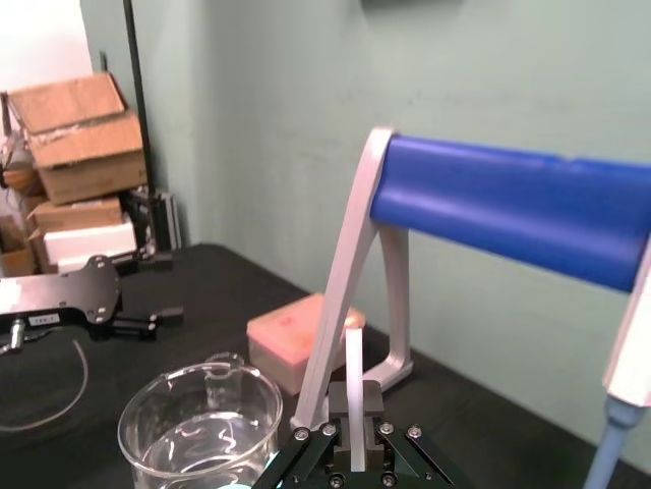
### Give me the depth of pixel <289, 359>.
Maybe 40.9 cm.

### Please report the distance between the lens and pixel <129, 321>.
Looks like 34.8 cm.

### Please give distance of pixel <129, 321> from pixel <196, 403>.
That's roughly 11.3 cm.

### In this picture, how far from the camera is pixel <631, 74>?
Maybe 49.0 cm.

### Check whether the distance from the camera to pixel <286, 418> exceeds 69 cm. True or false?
False

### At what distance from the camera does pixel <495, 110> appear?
Maybe 62.1 cm.

